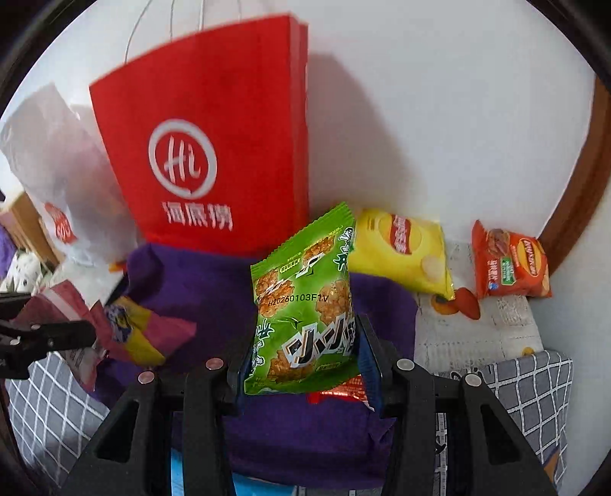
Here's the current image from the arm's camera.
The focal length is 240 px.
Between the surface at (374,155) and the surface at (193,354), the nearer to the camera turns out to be the surface at (193,354).
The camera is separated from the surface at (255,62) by 0.113 meters.
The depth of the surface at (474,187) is 0.271 meters.
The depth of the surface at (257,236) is 0.238 meters.
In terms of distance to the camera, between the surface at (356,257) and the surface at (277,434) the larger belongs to the surface at (356,257).
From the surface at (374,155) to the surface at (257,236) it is 0.175 meters.
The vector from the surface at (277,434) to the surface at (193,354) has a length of 0.116 meters.
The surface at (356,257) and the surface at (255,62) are 0.215 meters apart.
